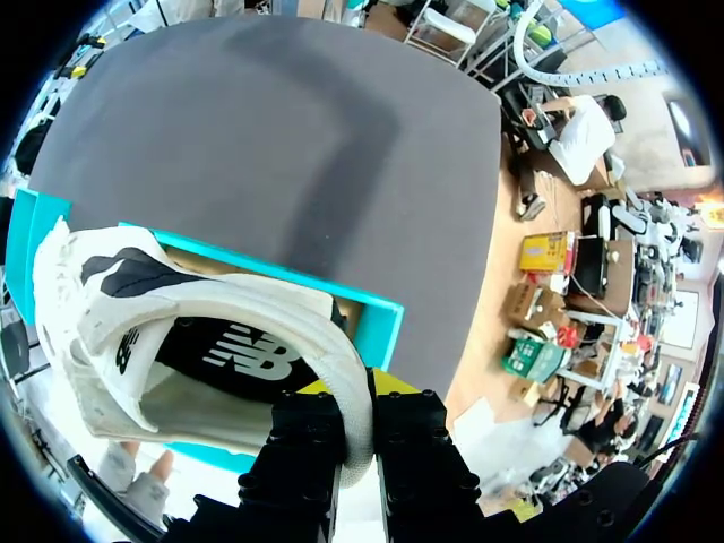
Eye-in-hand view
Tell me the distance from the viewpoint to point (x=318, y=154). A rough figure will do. 37cm from the camera.
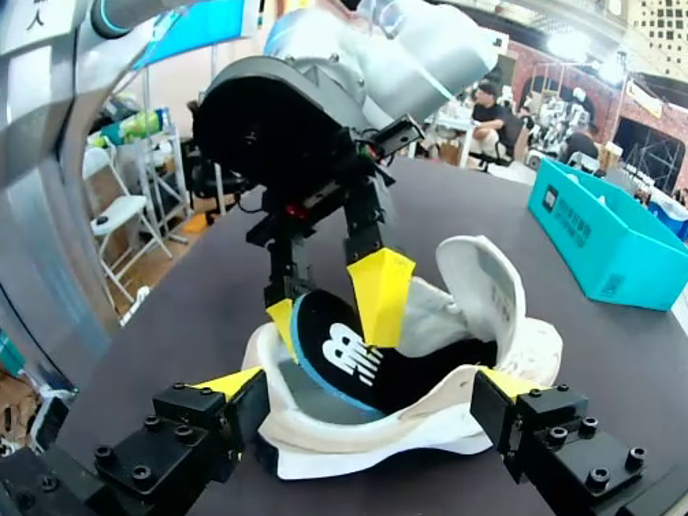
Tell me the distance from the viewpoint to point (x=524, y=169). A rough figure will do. 376cm from the camera.
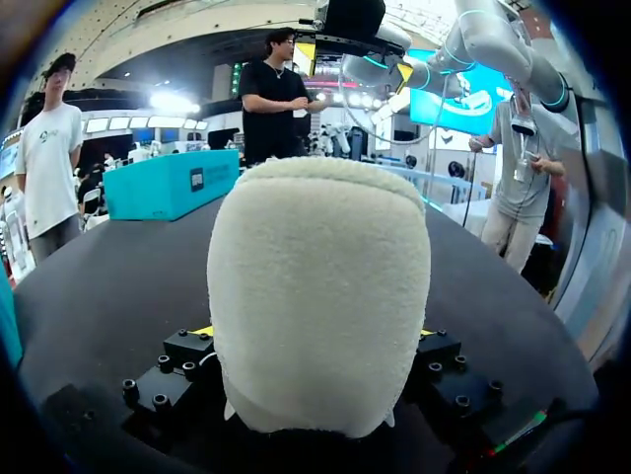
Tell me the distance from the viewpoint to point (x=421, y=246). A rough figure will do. 5cm from the camera.
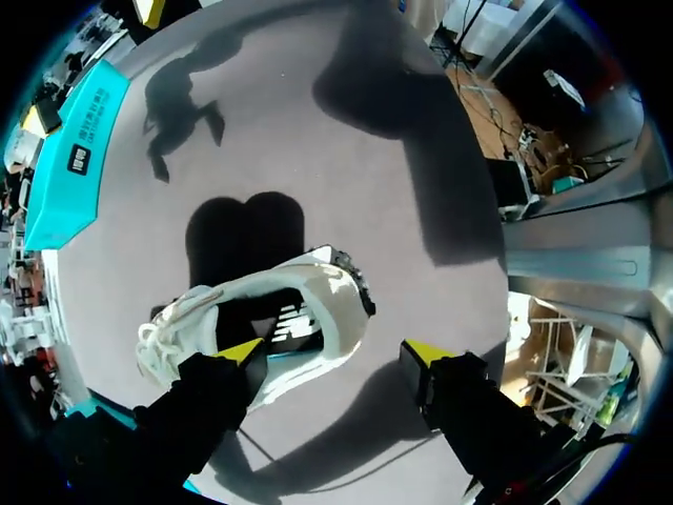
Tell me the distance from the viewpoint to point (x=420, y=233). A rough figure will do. 23cm from the camera.
